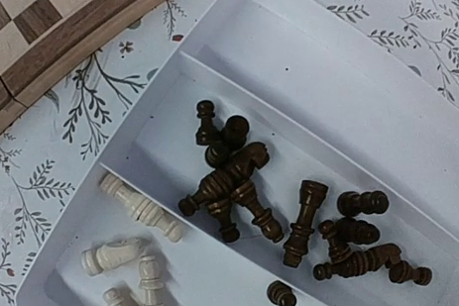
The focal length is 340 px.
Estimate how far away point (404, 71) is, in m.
0.202
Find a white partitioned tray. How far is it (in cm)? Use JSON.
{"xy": [343, 115], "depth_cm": 22.6}
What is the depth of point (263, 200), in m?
0.213
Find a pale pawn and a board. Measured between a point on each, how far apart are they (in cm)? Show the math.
Pale pawn: pixel (142, 209), depth ≈ 19.2 cm
Board: pixel (10, 5), depth ≈ 19.6 cm
Offset in the image plane ≈ 18.1 cm
Depth offset = 19.6 − 19.2 = 0.4 cm
Distance = √(offset in the image plane² + depth offset²) = √(18.1² + 0.4²) = 18.1 cm
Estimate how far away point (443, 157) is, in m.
0.227
